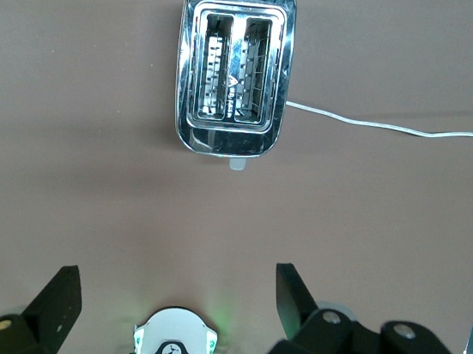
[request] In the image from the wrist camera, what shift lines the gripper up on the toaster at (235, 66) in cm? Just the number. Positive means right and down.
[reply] [6.1, -13.8]
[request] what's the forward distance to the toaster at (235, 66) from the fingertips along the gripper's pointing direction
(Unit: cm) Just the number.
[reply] 30.1
